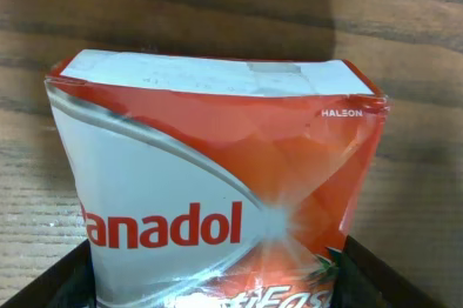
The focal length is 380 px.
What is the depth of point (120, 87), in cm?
6.5
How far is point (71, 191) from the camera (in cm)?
11.4
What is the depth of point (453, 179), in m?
0.128
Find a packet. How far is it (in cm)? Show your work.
Position in the image: (221, 147)
Edge pixels: (78, 190), (357, 190)
Apparent size = 357 - 78 = 279 px
Physical size: about 5.3 cm
Depth = focal length * physical size / apparent size = 380 * 5.3 / 279 = 7.2 cm
